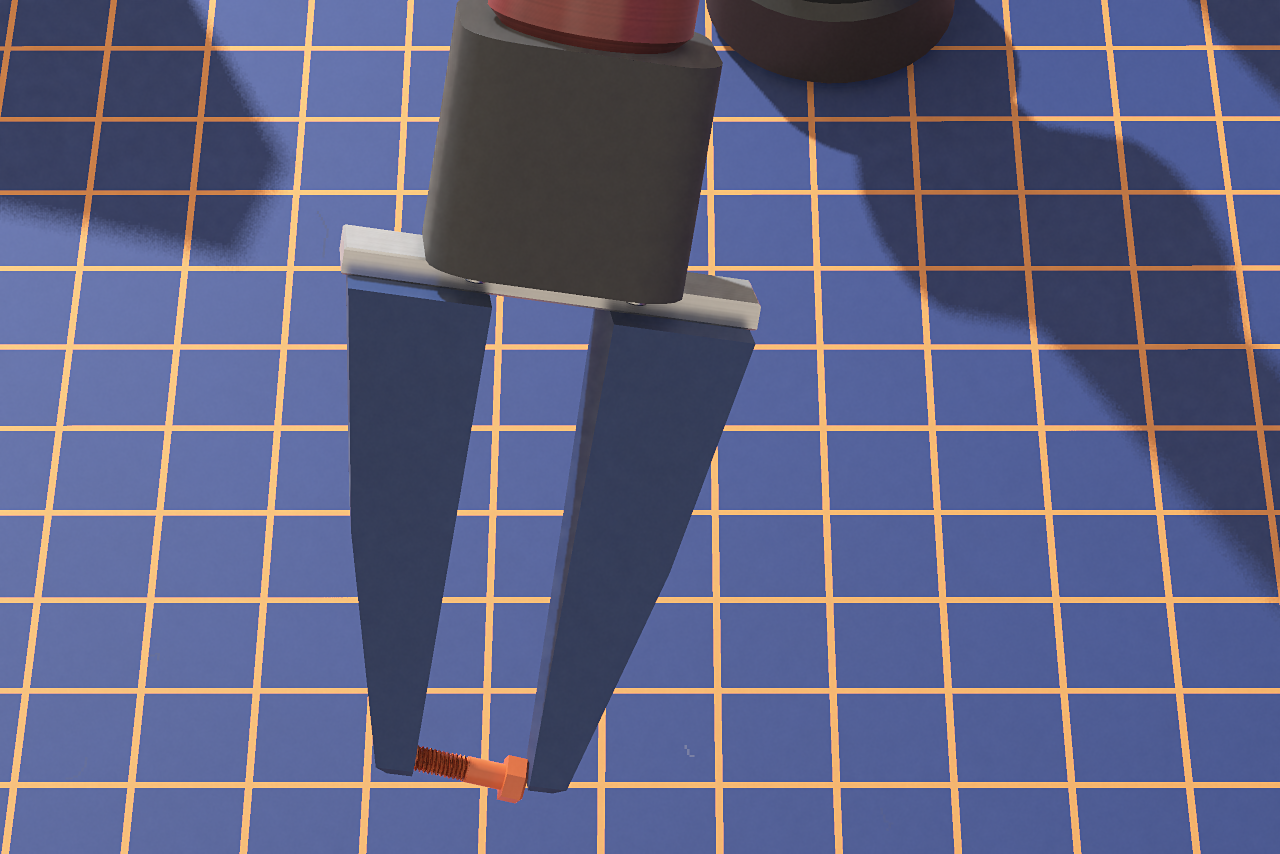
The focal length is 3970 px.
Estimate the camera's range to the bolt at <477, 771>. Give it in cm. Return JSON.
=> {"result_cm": 88}
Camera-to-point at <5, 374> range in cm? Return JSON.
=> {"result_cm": 120}
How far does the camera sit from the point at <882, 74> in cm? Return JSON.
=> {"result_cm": 128}
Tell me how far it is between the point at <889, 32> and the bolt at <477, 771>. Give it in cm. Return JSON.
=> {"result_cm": 45}
